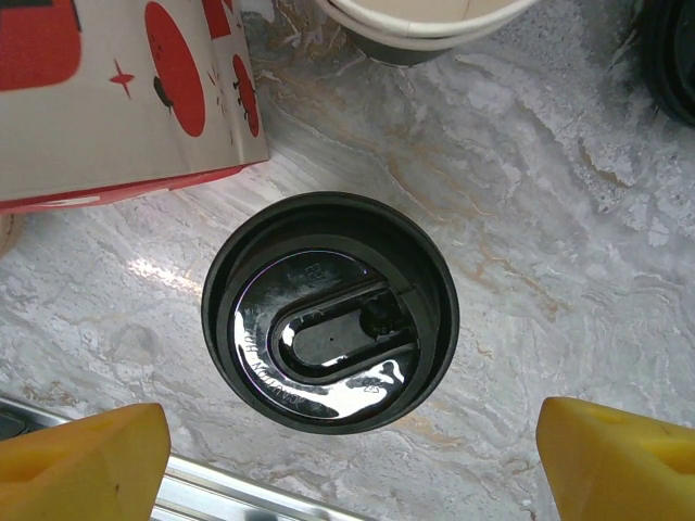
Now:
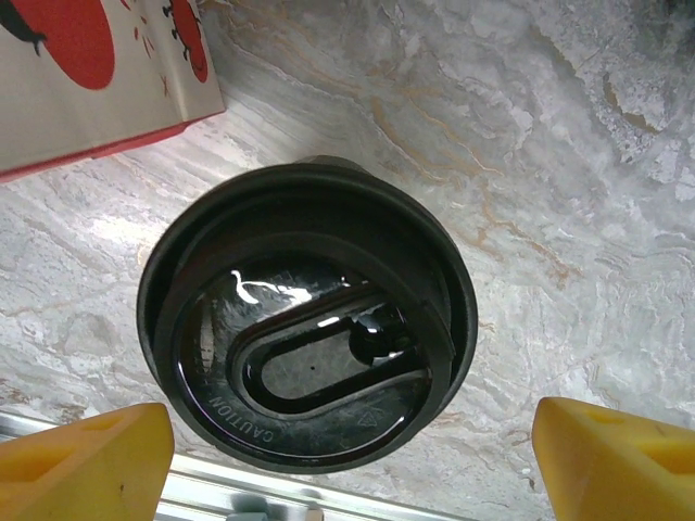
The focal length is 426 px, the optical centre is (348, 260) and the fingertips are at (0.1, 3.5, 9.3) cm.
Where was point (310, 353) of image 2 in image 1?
[331, 327]
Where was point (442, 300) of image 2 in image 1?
[431, 296]
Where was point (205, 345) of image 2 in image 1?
[254, 319]
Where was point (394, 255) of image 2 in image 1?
[394, 256]
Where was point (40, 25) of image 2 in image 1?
[171, 95]
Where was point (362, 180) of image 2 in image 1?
[375, 204]
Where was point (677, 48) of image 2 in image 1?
[637, 120]
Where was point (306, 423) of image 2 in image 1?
[324, 387]
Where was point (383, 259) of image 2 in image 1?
[386, 257]
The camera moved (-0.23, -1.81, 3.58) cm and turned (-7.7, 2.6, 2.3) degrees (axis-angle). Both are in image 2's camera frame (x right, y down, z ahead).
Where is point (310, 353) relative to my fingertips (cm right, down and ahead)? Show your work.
Match in image 1: (331, 327)
Lens distortion: small
Without the rotation = (331, 327) rotated by (7.7, -2.6, -2.3) degrees = (313, 270)
Disparity in y = 270 − 353 = -83 px
Pixels from centre = 270 − 260 = 10 px
Depth = (focal length × move down − pixels from centre × move ahead) / disparity = (426 × (-1.81) − 10 × 3.58) / (-83) = (-771.06 − 35.8) / (-83) = -806.86 / (-83) = 9.7 cm
Right of the camera = (x − centre x) × depth / focal length = (310 − 348) × 9.7 / 426 = -0.9 cm
Down from the camera = (y − centre y) × depth / focal length = (353 − 260) × 9.7 / 426 = 2.1 cm
From the fingertips = (right, down, depth) − fingertips = (-0.9, 2.1, 9.7) − (0.1, 3.5, 9.3) = (-1.0, -1.4, 0.4) cm
Between the fingers? maybe
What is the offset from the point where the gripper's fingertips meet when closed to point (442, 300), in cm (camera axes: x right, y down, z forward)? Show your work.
Match in image 1: (431, 296)
Lens distortion: small
Without the rotation = (431, 296) rotated by (7.7, -2.6, -2.3) degrees = (411, 236)
Disparity in y = 236 − 300 = -64 px
Pixels from centre = 236 − 260 = -24 px
Depth = (focal length × move down − pixels from centre × move ahead) / disparity = (426 × (-1.81) − (-24) × 3.58) / (-64) = (-771.06 − (-85.92)) / (-64) = -685.14 / (-64) = 10.7 cm
Right of the camera = (x − centre x) × depth / focal length = (442 − 348) × 10.7 / 426 = 2.4 cm
Down from the camera = (y − centre y) × depth / focal length = (300 − 260) × 10.7 / 426 = 1.0 cm
From the fingertips = (right, down, depth) − fingertips = (2.4, 1.0, 10.7) − (0.1, 3.5, 9.3) = (2.3, -2.5, 1.4) cm
Between the fingers? no
